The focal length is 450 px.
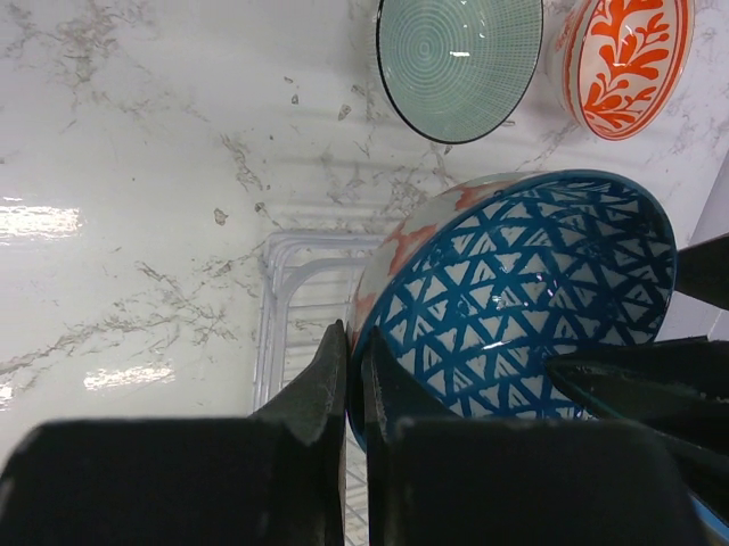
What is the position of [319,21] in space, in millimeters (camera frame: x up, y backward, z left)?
(149, -261, 25)

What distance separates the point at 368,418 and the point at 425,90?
0.850 ft

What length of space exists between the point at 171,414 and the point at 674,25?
46.0 cm

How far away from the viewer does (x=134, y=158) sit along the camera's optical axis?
0.808ft

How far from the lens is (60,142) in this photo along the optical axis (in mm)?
229

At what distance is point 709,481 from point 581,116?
0.248 metres

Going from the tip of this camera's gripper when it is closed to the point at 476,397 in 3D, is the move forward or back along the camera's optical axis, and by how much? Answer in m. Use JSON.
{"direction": "forward", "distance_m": 0.035}

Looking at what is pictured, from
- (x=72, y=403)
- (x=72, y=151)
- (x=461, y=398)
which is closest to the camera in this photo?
(x=461, y=398)

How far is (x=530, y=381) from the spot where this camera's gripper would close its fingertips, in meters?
0.083

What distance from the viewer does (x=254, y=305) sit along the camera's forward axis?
0.314 meters

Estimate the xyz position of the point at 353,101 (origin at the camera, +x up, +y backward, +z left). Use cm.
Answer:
(11.2, -28.9, 0.6)

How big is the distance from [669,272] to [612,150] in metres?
0.311

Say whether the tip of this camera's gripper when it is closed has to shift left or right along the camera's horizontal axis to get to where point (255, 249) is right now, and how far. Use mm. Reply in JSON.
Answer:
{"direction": "left", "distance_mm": 70}

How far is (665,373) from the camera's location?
0.129 meters

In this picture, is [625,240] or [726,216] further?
[726,216]

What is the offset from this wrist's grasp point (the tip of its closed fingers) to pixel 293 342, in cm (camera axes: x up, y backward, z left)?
(-3.2, -19.2, 5.1)

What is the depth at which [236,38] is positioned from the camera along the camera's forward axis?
0.245 meters

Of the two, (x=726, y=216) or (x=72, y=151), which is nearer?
(x=72, y=151)

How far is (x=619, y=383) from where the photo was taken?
14.5 centimetres

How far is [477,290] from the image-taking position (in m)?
0.182

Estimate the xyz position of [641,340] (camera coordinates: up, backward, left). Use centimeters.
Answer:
(-2.5, -16.5, -10.5)

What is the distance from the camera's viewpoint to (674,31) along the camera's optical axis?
32.2cm

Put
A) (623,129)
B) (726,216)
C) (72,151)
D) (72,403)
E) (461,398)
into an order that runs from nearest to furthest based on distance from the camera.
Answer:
1. (461,398)
2. (72,151)
3. (72,403)
4. (623,129)
5. (726,216)

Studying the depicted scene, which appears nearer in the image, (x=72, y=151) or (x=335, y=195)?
(x=72, y=151)

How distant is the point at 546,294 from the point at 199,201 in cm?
20.2

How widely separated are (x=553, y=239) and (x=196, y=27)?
211 mm

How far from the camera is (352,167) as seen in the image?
1.006ft
